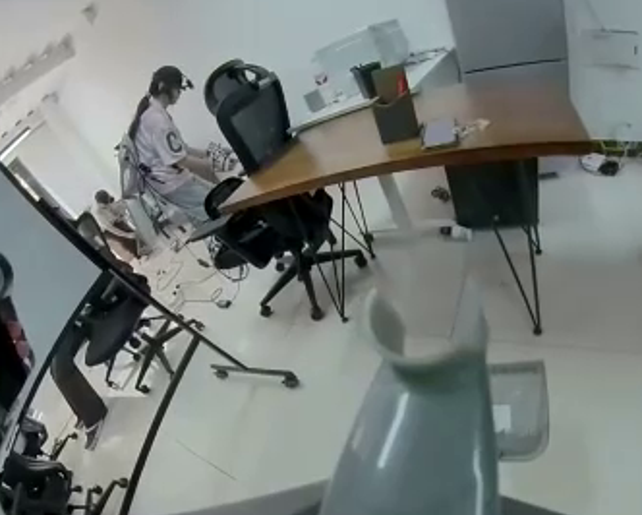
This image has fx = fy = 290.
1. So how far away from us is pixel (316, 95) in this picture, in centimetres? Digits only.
134.7
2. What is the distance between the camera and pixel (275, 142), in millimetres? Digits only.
1259
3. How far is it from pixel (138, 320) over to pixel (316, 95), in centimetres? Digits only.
154.6
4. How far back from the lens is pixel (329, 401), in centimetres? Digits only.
108.5
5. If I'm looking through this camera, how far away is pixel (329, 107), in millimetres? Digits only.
1335
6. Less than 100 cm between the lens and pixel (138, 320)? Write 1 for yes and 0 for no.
0
